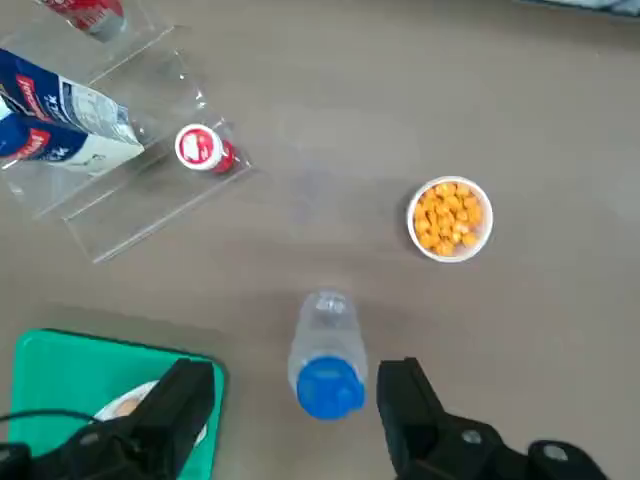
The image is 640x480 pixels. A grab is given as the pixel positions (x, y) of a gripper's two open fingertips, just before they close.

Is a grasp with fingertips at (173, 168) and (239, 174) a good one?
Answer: No

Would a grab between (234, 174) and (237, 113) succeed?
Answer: No

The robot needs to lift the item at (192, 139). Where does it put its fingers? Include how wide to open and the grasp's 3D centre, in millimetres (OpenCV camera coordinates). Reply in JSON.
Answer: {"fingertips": [[198, 177], [213, 121]], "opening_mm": 75, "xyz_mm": [-154, -124, 508]}

